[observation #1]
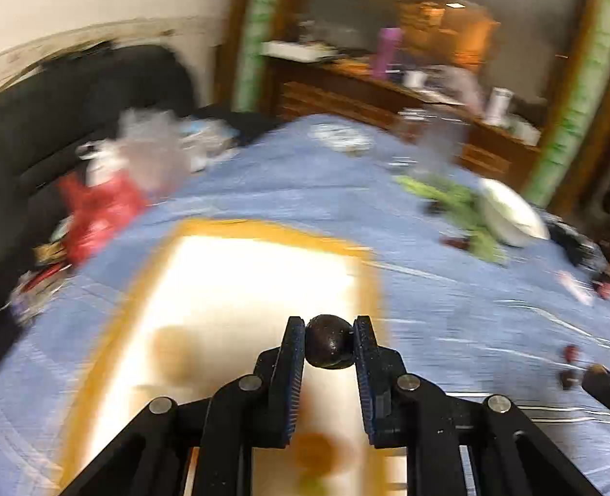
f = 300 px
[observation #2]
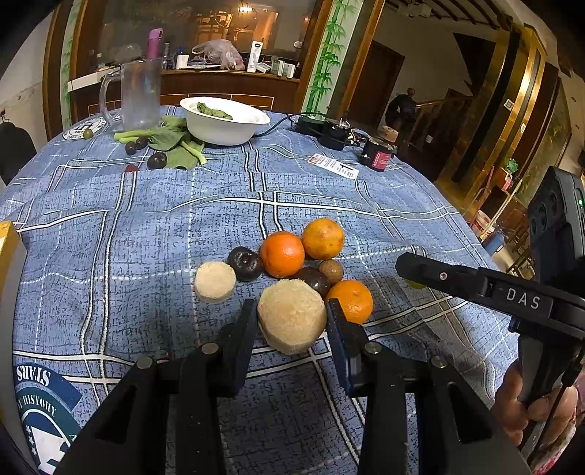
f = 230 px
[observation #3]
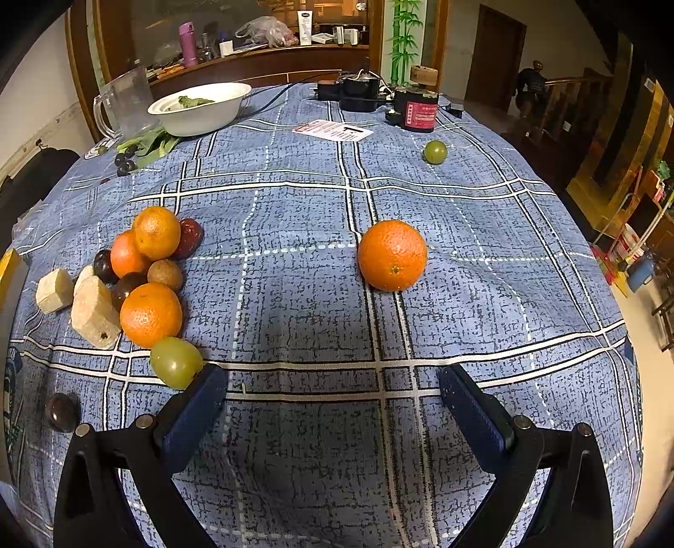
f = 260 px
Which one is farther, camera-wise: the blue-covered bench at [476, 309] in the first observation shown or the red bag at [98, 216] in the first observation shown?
the red bag

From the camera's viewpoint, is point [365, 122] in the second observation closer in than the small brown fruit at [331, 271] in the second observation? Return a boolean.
false

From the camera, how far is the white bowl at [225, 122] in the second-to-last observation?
around 0.265 meters

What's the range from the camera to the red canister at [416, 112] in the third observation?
around 0.247 meters

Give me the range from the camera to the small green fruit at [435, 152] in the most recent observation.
around 0.208 meters

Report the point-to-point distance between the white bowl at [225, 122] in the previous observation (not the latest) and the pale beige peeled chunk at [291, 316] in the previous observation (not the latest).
around 0.272 meters

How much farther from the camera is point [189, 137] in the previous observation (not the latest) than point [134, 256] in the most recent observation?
0.177 meters

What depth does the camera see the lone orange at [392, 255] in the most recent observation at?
around 0.115 meters

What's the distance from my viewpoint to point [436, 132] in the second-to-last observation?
around 2.525 meters

